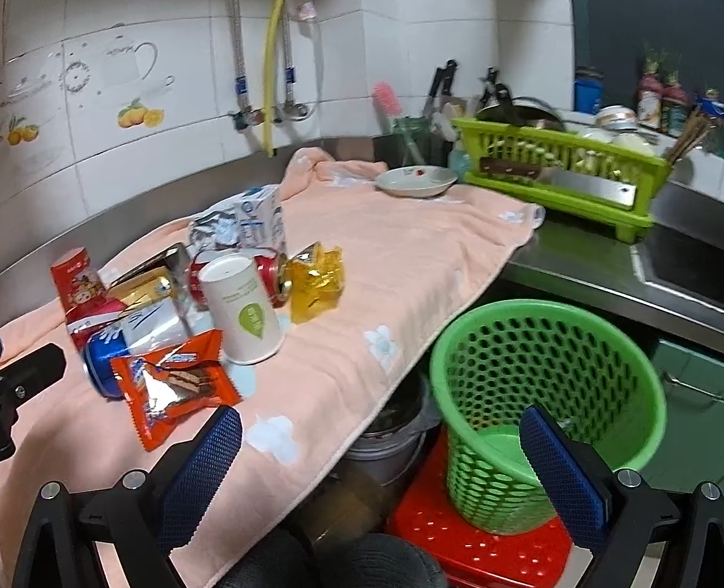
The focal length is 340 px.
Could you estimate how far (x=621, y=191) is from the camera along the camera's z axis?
0.453m

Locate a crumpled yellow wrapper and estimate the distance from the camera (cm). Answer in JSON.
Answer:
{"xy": [317, 280], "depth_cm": 34.7}

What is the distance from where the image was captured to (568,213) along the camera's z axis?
0.572 m

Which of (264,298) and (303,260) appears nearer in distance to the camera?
(264,298)

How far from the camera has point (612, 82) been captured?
2.004ft

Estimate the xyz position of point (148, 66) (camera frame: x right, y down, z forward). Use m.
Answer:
(-0.414, -0.440, 0.453)

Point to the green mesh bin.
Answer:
(552,355)

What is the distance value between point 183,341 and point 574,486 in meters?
0.301

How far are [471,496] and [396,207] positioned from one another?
1.641ft

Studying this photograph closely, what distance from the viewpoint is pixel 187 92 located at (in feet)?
1.801

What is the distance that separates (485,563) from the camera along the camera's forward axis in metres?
0.332

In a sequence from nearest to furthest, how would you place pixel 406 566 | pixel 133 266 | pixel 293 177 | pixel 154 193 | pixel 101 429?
pixel 101 429 < pixel 406 566 < pixel 133 266 < pixel 154 193 < pixel 293 177

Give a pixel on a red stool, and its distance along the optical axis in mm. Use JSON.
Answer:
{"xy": [495, 557], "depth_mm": 338}

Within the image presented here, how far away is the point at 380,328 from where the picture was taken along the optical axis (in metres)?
0.336

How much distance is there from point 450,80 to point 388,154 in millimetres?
304

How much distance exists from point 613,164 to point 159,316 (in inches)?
27.17

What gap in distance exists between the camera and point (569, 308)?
0.392 metres

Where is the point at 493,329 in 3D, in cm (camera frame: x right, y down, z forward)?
(16.9, 4.5, 41.6)

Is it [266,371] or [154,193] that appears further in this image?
[154,193]

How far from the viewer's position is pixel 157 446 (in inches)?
8.45
